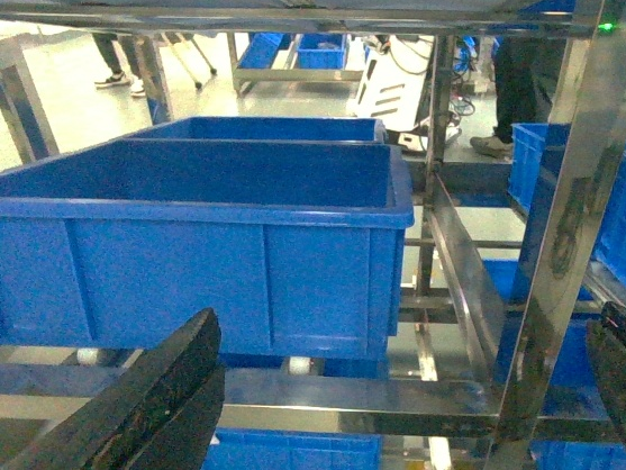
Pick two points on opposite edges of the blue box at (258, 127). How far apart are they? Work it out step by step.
True size ≈ 46.1 cm
Edge pixels: (155, 126), (385, 130)
Size in the image = √((385 − 155)² + (130 − 126)²) = 230 px
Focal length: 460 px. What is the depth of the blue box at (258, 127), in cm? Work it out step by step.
Distance from the camera = focal length × true size ÷ size in the image = 460 × 46.1 ÷ 230 = 92.2 cm
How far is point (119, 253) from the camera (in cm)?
43.9
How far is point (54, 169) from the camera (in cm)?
59.2
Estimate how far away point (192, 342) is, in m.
0.085
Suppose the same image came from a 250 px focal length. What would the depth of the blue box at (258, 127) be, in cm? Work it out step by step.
Distance from the camera = focal length × true size ÷ size in the image = 250 × 46.1 ÷ 230 = 50.1 cm
